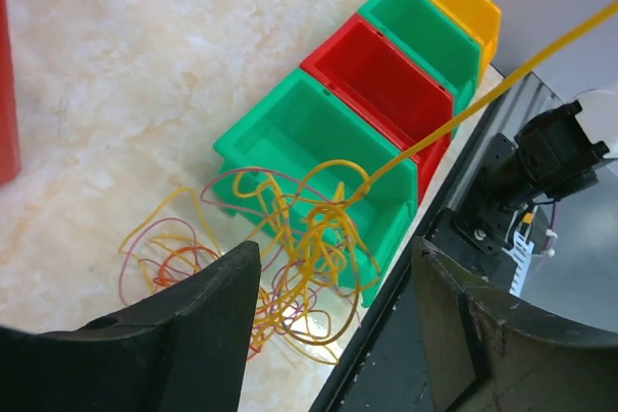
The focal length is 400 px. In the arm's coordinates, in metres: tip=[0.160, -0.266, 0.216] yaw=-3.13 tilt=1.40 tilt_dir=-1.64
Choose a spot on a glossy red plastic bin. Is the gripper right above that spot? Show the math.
Glossy red plastic bin: at (359, 64)
Going straight down, the gripper lands at: (227, 337)
Gap right in the image ≈ 0.100 m
Gap up in the image ≈ 0.300 m
Image right, in the arm's axes = (cos(yaw), sin(yaw)) = (cos(-3.13), sin(-3.13)) = (-1.000, -0.012)
Image up, in the arm's axes = (-sin(yaw), cos(yaw)) = (0.012, -1.000)
Move = gap right × image right + gap up × image up = 0.100 × (-1.000, -0.012) + 0.300 × (0.012, -1.000) = (-0.096, -0.301) m
Target = tip + move = (0.160, -0.266) + (-0.096, -0.301) = (0.064, -0.567) m
Distance to move = √((-0.096)² + (-0.301)²) = 0.316 m
Lined up (within 0.02 m)? 0.316 ≥ 0.02, so no
